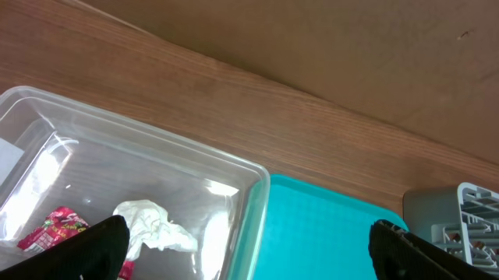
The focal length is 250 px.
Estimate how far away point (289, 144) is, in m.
0.471
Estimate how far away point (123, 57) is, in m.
0.445
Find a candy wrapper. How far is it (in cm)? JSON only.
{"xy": [65, 225], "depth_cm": 30.4}
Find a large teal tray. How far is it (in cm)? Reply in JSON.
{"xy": [320, 221], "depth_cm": 42.7}
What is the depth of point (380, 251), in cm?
8.9
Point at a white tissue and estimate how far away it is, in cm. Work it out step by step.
Position in the image: (153, 232)
Edge pixels: (151, 201), (158, 248)
Apparent span = sqrt((158 - 151)^2 + (248 - 201)^2) = 48 px
Real span: about 5.9 cm
Distance from the camera = focal length * real span / apparent span = 250 * 5.9 / 48 = 30.7 cm
